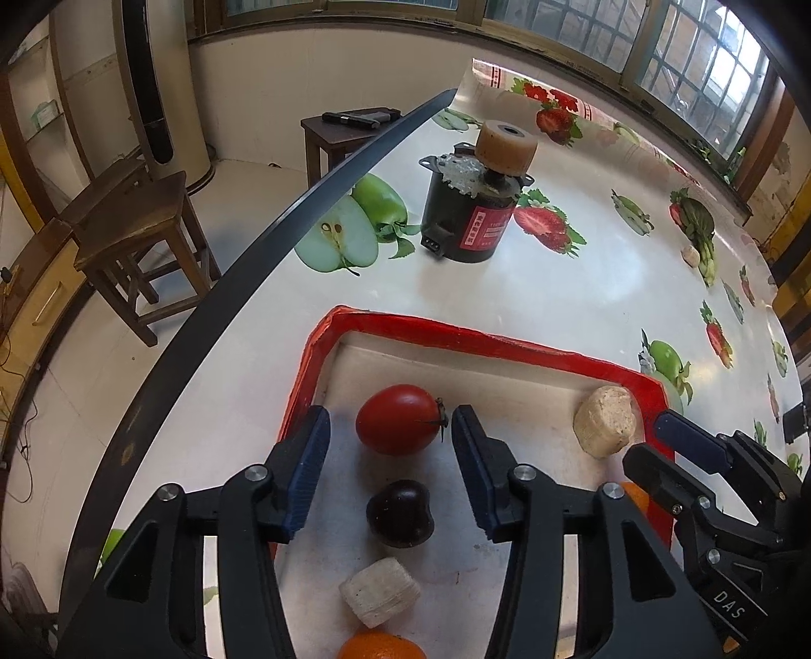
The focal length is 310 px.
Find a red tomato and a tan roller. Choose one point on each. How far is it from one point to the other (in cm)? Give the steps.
Red tomato: pixel (398, 426), depth ≈ 11.3 cm
Tan roller: pixel (505, 150), depth ≈ 13.7 cm
Offset in the image plane ≈ 14.4 cm
Depth offset = 13.7 − 11.3 = 2.4 cm
Distance = √(offset in the image plane² + depth offset²) = √(14.4² + 2.4²) = 14.6 cm
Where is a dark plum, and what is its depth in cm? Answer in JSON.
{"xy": [401, 513], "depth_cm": 10.1}
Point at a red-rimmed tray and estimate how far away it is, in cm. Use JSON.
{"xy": [456, 337], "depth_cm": 13.8}
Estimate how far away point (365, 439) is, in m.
0.120
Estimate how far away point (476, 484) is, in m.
0.082
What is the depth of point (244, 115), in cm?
122.9
